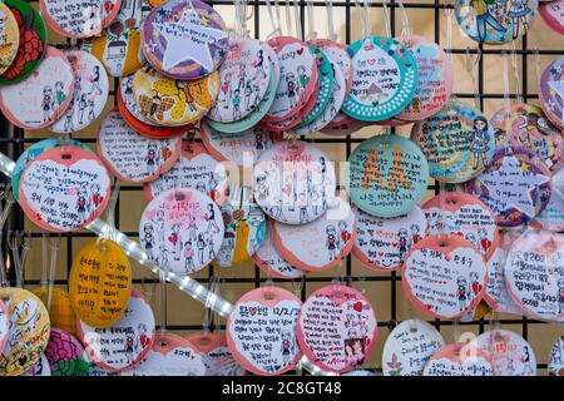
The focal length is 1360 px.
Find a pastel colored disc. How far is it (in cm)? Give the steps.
Position in the image: (64, 188)
Edge pixels: (20, 204), (107, 173)
Size in the image = sqrt((107 - 20)^2 + (204 - 173)^2) = 92 px
True size: about 8.5 cm
Distance = focal length * true size / size in the image = 1360 * 8.5 / 92 = 125.7 cm
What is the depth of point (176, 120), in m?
1.249
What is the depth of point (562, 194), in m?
1.337
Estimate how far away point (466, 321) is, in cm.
133.9
